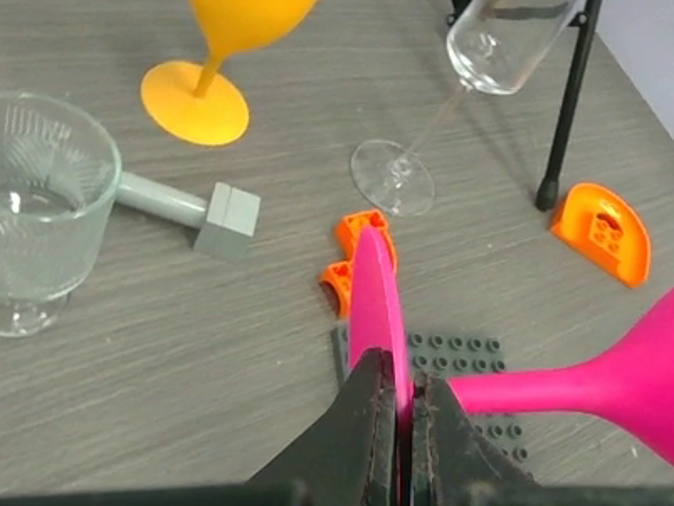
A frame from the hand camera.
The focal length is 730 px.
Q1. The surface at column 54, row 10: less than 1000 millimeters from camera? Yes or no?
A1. yes

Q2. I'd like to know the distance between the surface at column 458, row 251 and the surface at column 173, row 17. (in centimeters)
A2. 27.7 centimeters

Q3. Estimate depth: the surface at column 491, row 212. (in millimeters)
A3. 602 millimeters

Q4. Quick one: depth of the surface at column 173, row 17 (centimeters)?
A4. 56.9 centimeters

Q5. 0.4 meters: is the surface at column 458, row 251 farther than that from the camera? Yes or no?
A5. yes

